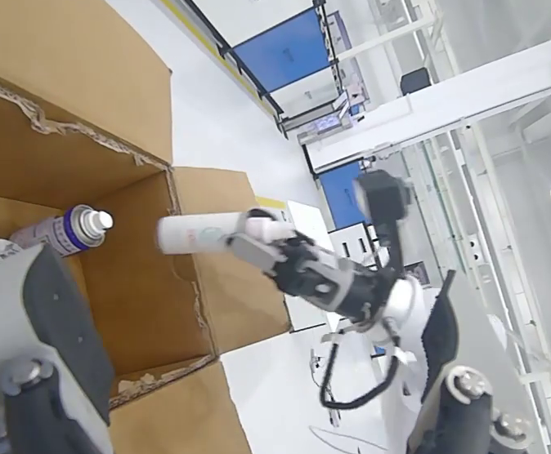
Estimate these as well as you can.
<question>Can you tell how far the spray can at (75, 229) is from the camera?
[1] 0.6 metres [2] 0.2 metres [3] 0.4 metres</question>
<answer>3</answer>
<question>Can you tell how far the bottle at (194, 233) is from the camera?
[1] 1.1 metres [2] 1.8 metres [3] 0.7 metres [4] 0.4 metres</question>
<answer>4</answer>
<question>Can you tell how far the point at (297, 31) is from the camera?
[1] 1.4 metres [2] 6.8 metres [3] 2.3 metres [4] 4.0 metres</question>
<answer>4</answer>
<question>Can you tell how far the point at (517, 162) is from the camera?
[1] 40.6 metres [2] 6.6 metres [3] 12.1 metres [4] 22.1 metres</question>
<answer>2</answer>
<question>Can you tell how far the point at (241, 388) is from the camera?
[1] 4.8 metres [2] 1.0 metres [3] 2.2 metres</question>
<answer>3</answer>
